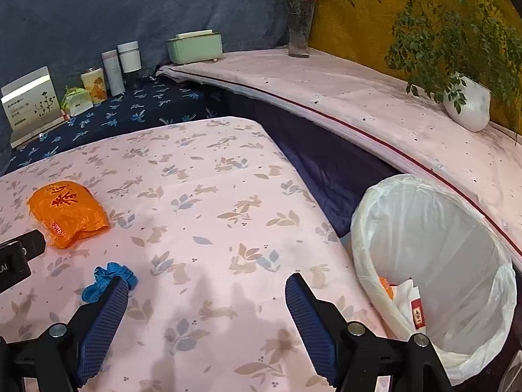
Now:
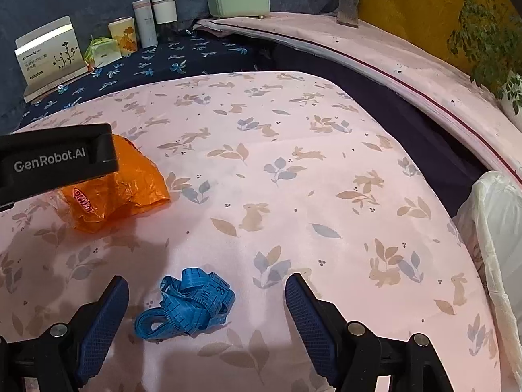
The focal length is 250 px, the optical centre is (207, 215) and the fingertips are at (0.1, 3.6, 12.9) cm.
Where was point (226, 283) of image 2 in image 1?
[131, 271]
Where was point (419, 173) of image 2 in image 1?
[299, 191]
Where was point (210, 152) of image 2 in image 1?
[139, 194]
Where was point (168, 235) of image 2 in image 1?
[106, 248]
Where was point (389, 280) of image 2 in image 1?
[245, 270]
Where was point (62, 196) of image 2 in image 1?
[44, 226]
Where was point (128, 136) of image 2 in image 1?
[88, 184]
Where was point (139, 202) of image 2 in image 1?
[89, 228]
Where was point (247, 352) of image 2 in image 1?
[141, 311]
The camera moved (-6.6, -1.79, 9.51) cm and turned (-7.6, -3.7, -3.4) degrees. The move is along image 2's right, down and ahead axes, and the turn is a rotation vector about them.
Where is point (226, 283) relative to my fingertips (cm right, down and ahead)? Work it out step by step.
Same point in image 1: (131, 271)
Lens distortion: too large to triangulate
Depth by eye ≈ 12.6 cm
Right of the camera = (x - centre x) · depth / focal length = (226 - 207) · 12.6 / 250 = 1.0 cm
Down from the camera = (y - centre y) · depth / focal length = (283 - 215) · 12.6 / 250 = 3.4 cm
From the fingertips = (right, down, depth) - fingertips = (1.0, 3.4, 12.6) - (0.1, 3.6, 12.9) = (0.9, -0.2, -0.3) cm
Would closing now pinch that exact spot? yes
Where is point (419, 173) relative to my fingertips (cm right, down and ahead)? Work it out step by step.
Same point in image 1: (299, 191)
Lens distortion: too large to triangulate
Depth by eye ≈ 16.3 cm
Right of the camera ≈ 19.2 cm
Down from the camera ≈ -3.8 cm
From the fingertips = (right, down, depth) - fingertips = (19.2, -3.8, 16.3) - (0.1, 3.6, 12.9) = (19.1, -7.4, 3.4) cm
Would closing now pinch that exact spot? no
